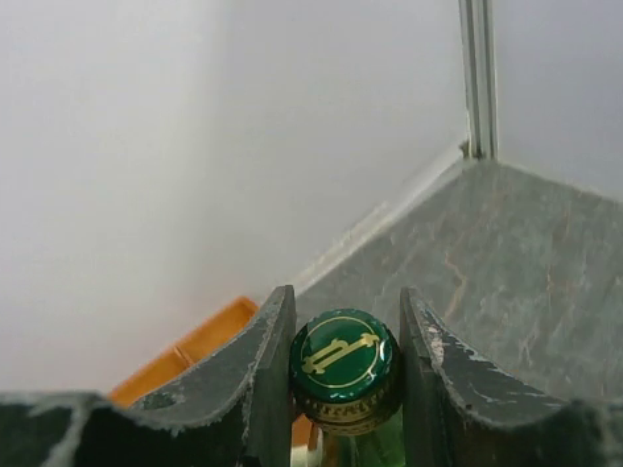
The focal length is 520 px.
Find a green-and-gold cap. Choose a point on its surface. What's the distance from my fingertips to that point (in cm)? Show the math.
Where the fingertips would meet: pixel (349, 297), depth ≈ 14.9 cm
Green-and-gold cap: pixel (345, 354), depth ≈ 12.1 cm
Forward = object depth - fingertip depth = 12.1 - 14.9 = -2.8 cm
Right of the fingertips ≈ -0.1 cm
Down from the fingertips ≈ 1.0 cm
Total distance = √(forward² + right² + down²) = √((-2.8)² + (-0.1)² + 1.0²) = 3.0 cm
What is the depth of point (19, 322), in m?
0.43
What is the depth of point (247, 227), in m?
0.56
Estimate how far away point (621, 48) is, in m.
0.58
